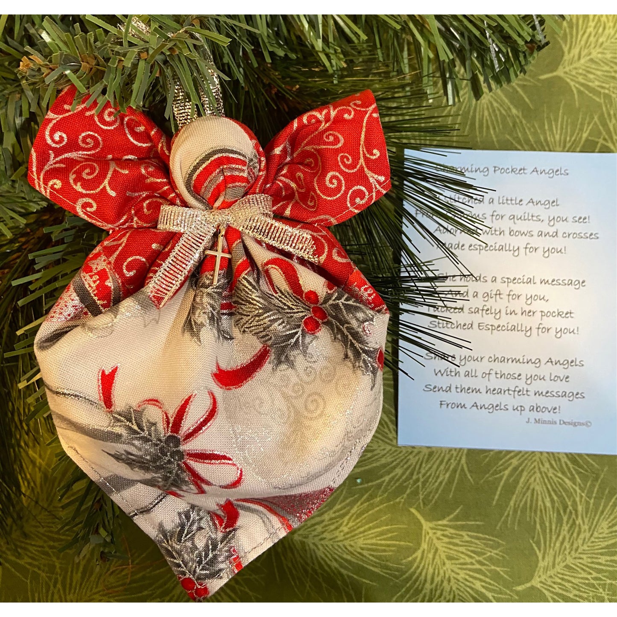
The overall length of the gold metallic ribbon bow works out to 4.8 centimeters.
End to end, the small gold cross charm spans about 1.7 centimeters.
The range from the camera to the red fabric wing seen at (x=102, y=164) is 23.9 centimeters.
The width across the fabric angel ornament works out to 10.2 centimeters.
